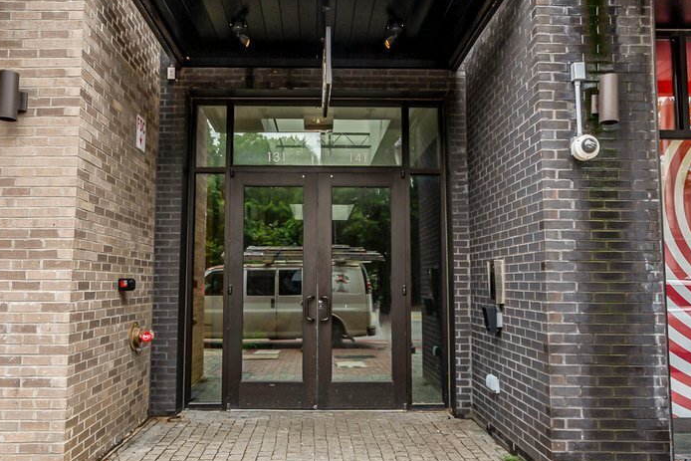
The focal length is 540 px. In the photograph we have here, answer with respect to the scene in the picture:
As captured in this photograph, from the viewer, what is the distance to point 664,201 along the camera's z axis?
4.40m

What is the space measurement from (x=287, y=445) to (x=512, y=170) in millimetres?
2896

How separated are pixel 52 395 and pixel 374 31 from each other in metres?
3.91

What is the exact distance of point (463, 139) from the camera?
5.69m

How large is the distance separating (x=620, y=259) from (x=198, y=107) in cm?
426

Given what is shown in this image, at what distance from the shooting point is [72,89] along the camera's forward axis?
12.0ft

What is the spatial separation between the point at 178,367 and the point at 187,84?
2916 millimetres

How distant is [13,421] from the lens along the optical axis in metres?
3.47

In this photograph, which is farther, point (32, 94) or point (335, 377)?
point (335, 377)

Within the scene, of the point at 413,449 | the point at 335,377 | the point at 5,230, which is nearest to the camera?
the point at 5,230

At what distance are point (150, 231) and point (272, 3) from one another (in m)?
2.47

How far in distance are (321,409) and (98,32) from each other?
3.97 metres

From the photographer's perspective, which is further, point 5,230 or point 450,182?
point 450,182

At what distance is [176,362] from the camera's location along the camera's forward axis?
533cm

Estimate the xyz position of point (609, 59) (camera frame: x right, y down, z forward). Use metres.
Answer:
(1.89, -1.23, 3.94)

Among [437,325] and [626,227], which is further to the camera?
[437,325]

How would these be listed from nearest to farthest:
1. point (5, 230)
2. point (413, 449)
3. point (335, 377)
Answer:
point (5, 230) → point (413, 449) → point (335, 377)

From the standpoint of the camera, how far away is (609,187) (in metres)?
3.85

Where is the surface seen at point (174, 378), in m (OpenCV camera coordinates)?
(-1.71, 1.48, 5.31)

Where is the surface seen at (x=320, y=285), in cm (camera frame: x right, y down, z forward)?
(-27, 57, 557)

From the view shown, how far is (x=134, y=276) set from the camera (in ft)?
15.8

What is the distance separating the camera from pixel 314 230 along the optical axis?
5.63 m

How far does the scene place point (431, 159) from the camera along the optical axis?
5.80m
